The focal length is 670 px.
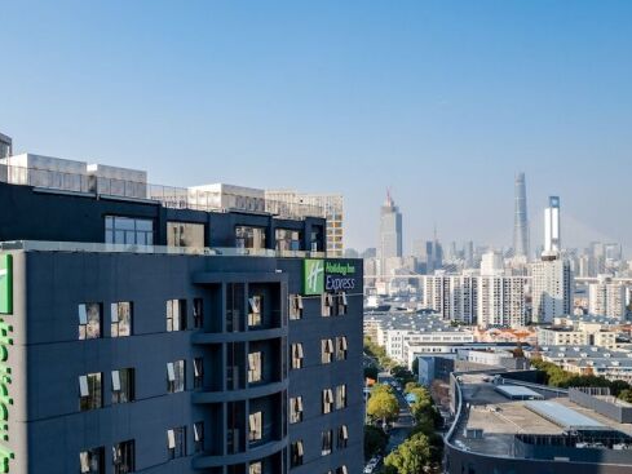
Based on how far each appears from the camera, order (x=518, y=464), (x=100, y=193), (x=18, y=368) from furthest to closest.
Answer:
(x=518, y=464) → (x=100, y=193) → (x=18, y=368)

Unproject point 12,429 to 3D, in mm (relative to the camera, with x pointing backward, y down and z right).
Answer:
(-23713, 6914, -10899)

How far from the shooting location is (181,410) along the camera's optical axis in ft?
97.8

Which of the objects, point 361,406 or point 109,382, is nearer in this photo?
point 109,382

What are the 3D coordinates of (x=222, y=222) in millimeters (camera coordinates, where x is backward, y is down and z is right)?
(-36253, -766, -5042)

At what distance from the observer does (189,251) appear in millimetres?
30945

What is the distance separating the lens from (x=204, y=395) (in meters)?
30.4

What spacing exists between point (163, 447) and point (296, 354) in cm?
1148

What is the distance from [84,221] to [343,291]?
1805 cm

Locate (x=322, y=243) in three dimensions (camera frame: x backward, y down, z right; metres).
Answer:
(-45.44, 0.44, 0.42)

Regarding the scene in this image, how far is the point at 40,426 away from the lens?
78.5ft

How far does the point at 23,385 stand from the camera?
77.6 feet

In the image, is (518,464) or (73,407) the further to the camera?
(518,464)

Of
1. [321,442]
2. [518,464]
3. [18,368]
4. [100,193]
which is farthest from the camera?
[518,464]

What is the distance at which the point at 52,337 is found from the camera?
2450cm

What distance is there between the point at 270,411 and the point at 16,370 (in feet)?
45.3

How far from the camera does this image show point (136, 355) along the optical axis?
91.3 ft

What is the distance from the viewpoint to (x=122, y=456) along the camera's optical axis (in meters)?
27.1

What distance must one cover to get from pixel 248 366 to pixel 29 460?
1133cm

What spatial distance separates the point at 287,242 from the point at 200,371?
13.0m

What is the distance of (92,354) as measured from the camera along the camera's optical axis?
85.3 ft

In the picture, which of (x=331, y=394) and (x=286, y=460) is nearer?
(x=286, y=460)

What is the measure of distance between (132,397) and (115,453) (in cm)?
230
